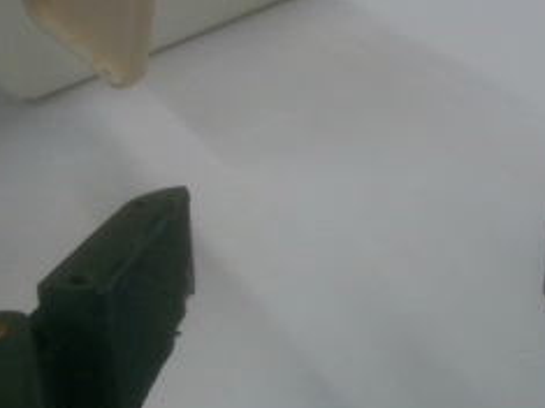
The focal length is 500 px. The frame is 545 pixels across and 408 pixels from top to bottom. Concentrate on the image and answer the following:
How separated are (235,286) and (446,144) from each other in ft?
0.458

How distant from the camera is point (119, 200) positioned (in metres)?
0.286

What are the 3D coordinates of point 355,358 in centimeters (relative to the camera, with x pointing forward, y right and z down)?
(20.3, 3.4, 6.2)

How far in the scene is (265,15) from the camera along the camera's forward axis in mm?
401

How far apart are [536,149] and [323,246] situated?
131 millimetres

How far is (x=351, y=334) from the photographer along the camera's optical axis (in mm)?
210

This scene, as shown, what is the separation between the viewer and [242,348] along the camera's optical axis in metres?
0.215

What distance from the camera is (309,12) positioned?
1.293 feet

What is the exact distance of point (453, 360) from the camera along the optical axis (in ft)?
0.638

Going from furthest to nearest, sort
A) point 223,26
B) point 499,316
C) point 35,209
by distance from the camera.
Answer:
point 223,26 → point 35,209 → point 499,316

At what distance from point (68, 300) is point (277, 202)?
0.199 metres

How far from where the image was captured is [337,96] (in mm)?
318

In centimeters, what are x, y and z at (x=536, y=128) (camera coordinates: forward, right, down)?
(27.0, 15.0, -4.3)

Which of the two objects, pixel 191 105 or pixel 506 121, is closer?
pixel 506 121

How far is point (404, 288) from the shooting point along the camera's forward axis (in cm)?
21.9

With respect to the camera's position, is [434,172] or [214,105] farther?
[214,105]

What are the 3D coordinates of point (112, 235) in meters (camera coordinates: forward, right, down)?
(0.082, -0.025, 0.005)

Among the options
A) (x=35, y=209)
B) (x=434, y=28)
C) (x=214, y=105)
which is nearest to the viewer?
(x=35, y=209)

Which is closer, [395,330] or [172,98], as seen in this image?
[395,330]

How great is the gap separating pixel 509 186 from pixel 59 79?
0.985ft

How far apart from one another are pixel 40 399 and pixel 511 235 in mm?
220

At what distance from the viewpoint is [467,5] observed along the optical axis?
36.8cm

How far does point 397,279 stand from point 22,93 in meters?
0.285
